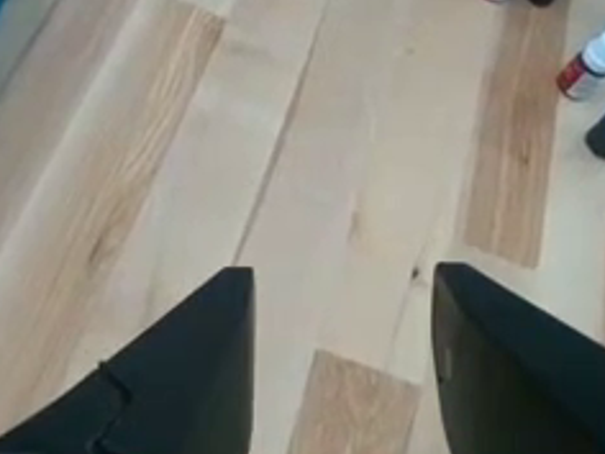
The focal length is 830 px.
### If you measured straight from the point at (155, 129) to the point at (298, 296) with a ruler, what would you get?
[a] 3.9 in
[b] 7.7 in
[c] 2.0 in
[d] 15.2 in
a

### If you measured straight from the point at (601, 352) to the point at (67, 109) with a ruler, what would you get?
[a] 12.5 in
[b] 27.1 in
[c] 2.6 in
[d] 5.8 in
a

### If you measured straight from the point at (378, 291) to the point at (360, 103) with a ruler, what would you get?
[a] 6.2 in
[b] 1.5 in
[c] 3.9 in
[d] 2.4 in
c

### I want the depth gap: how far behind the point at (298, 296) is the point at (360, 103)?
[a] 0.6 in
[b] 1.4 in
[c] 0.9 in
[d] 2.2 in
d

